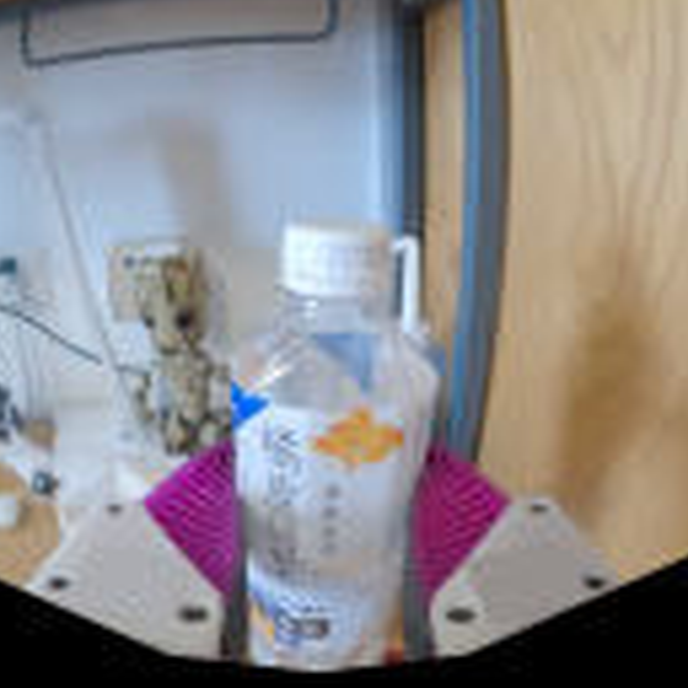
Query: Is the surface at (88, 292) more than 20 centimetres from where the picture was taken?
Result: Yes
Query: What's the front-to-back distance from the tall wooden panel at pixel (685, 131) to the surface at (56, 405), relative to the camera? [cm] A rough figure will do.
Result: 38 centimetres
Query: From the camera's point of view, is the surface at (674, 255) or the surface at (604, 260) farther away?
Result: The surface at (604, 260)
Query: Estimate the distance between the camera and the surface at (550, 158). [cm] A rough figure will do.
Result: 27 centimetres
